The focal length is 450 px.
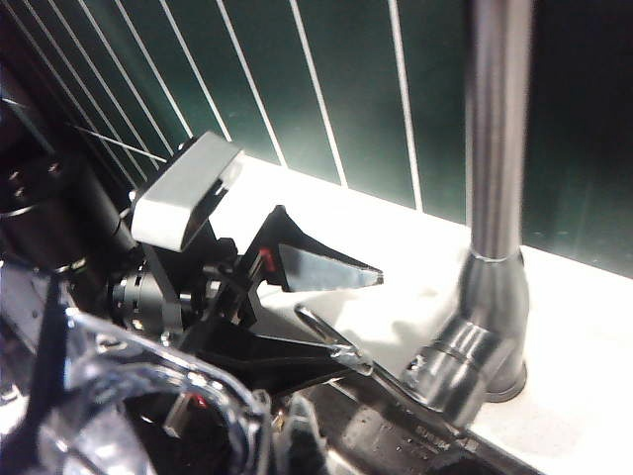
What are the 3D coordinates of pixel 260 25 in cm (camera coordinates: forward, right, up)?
(33.2, -4.5, 15.5)

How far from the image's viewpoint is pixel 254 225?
0.50 m

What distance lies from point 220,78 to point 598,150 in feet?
1.03

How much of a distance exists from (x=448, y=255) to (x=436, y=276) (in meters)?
0.03

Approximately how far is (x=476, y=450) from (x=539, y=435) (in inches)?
1.65

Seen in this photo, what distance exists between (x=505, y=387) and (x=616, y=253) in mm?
109

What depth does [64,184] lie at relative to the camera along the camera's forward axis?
24.3 cm

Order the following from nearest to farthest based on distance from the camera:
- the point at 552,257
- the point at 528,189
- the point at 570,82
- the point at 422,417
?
the point at 570,82 < the point at 422,417 < the point at 528,189 < the point at 552,257

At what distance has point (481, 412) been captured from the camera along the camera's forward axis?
30.6cm

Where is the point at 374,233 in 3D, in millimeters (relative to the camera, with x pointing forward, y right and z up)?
(410, 48, 3)

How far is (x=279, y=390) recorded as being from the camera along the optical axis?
23.6 cm

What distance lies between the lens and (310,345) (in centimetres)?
23.0

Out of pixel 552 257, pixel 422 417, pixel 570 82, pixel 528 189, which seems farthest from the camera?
pixel 552 257

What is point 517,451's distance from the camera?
28.5 cm

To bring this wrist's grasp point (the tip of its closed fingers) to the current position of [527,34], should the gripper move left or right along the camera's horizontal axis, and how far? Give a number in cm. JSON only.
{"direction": "right", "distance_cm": 7.2}

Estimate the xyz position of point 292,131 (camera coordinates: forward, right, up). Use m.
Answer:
(0.401, -0.027, 0.094)

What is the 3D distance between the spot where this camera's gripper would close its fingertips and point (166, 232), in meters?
0.13

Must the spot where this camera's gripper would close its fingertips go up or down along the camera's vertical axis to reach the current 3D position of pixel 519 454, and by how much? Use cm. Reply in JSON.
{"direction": "down", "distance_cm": 10.0}

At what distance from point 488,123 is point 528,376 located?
0.22 m

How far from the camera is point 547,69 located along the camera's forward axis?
22.5 cm

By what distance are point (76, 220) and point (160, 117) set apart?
34.0 cm

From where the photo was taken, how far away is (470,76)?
15.6 cm

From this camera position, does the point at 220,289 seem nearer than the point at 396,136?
Yes

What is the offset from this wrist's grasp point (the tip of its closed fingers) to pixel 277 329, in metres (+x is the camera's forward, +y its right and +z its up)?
(0.296, -0.030, -0.044)

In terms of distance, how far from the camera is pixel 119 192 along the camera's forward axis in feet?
2.90

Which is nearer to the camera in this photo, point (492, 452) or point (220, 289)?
point (220, 289)

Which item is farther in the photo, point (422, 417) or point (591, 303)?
point (591, 303)
